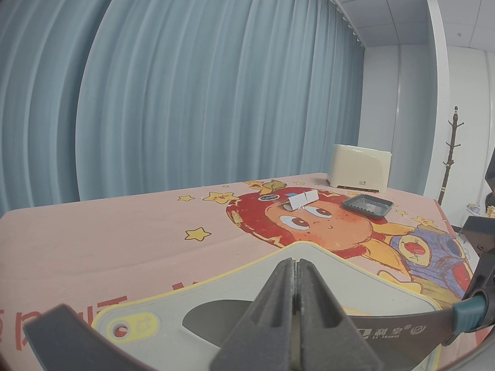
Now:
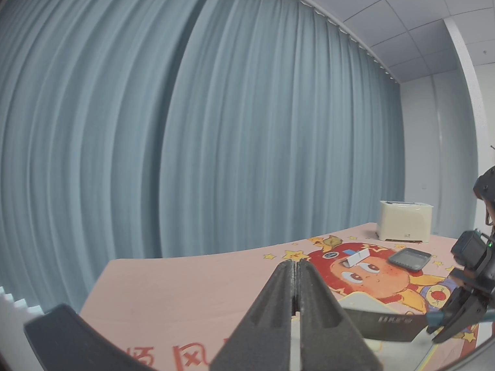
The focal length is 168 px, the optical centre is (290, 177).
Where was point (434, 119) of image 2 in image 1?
[395, 88]
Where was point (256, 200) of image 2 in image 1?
[192, 145]
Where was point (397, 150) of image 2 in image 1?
[353, 112]
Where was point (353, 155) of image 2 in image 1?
[308, 107]
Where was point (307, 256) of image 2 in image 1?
[237, 198]
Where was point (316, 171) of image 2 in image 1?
[264, 118]
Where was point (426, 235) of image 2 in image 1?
[383, 185]
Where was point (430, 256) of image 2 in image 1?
[391, 205]
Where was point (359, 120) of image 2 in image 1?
[318, 72]
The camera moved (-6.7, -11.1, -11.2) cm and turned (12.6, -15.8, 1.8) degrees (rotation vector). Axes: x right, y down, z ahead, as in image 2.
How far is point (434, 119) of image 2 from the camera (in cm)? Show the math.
In image 1: (395, 88)
Lens distortion: too large to triangulate
Estimated depth: about 213.6 cm
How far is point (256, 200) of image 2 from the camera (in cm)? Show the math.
In image 1: (192, 145)
Lens distortion: too large to triangulate
Estimated depth: about 106.8 cm
